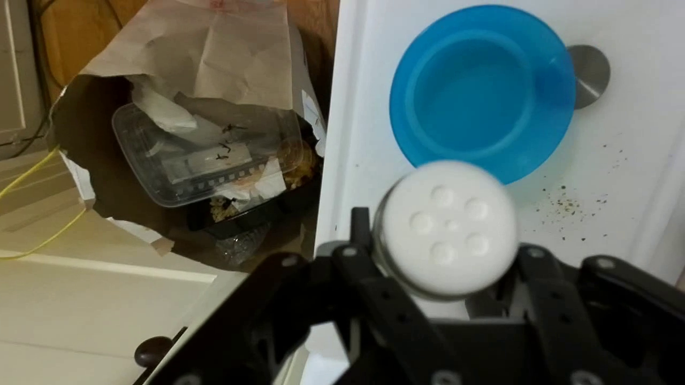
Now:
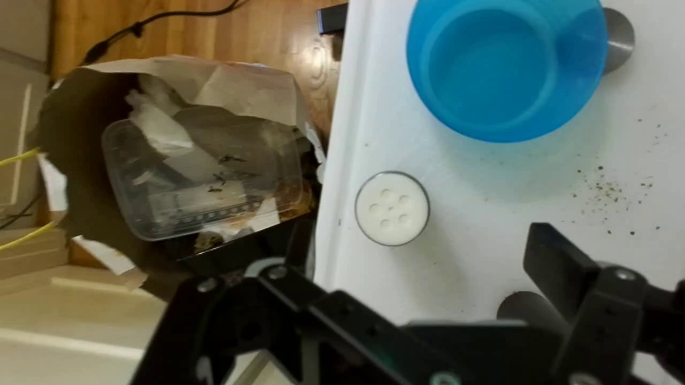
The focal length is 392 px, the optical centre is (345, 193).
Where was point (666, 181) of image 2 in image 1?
[619, 198]
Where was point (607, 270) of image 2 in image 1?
on the gripper
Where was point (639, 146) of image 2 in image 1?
[601, 168]
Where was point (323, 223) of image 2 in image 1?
[322, 228]
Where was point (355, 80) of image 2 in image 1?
[344, 106]
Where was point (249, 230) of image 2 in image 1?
[257, 198]
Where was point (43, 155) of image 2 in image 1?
[64, 152]
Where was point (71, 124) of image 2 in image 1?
[81, 118]
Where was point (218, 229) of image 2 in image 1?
[229, 192]
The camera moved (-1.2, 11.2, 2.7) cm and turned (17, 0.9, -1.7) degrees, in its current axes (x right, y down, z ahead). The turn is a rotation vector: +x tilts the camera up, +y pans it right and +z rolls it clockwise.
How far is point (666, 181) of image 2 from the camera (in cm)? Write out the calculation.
Same point in image 1: (619, 198)
Lens distortion: small
With the camera's turn undone = (619, 198) rotated by (-17, -0.9, 1.7) degrees = (622, 326)
Disparity in y = 326 - 181 = 145 px
Pixels from centre = 326 - 193 = 133 px
Depth = (focal length · move down - pixels from centre · move ahead) / disparity = (392 · 11.2 - 133 · 2.7) / 145 = (4390.4 - 359.1) / 145 = 4031.3 / 145 = 27.8 cm
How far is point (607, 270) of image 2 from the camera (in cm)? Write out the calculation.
Same point in image 1: it moves with the camera, so can't triangulate
Depth ≈ 11.8 cm
